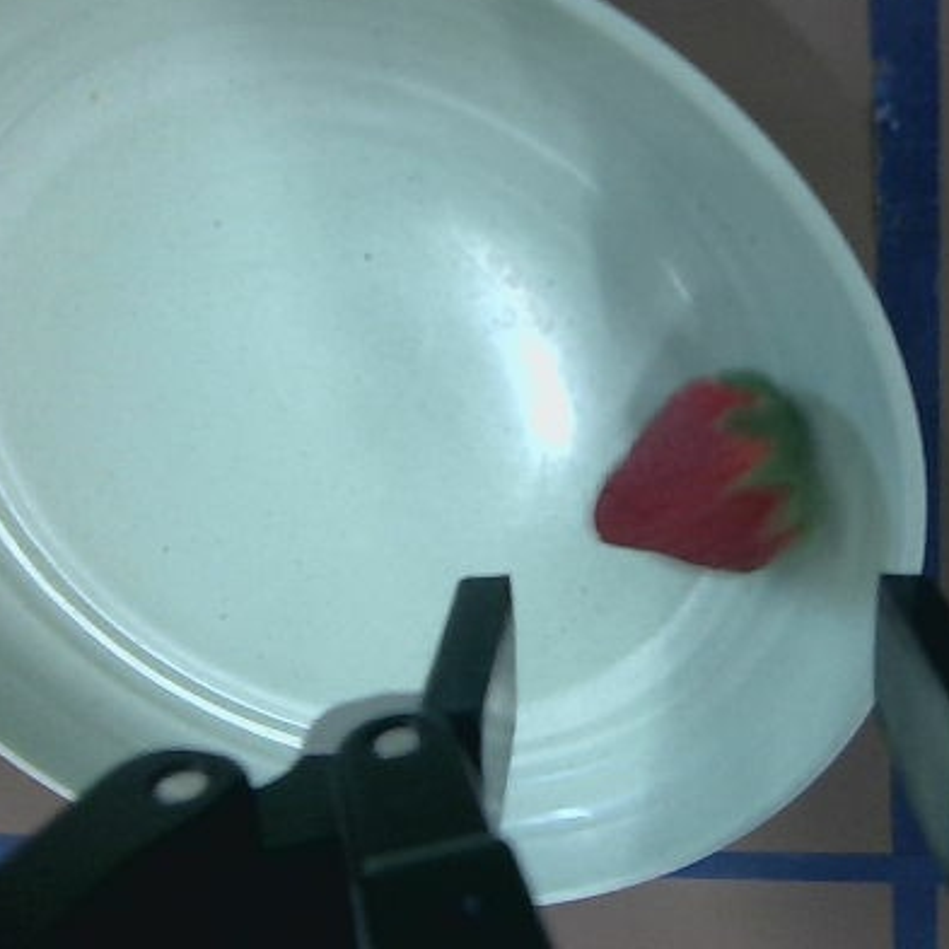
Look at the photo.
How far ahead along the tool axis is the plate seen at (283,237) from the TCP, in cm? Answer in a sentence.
Along the gripper's pointing direction, the plate seen at (283,237) lies ahead of the fingertips by 3.4 cm.
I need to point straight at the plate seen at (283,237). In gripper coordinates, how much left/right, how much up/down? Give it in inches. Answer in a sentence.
To line the gripper up with the plate seen at (283,237) in its own frame, it should move 2.6 in to the left and 2.1 in up.
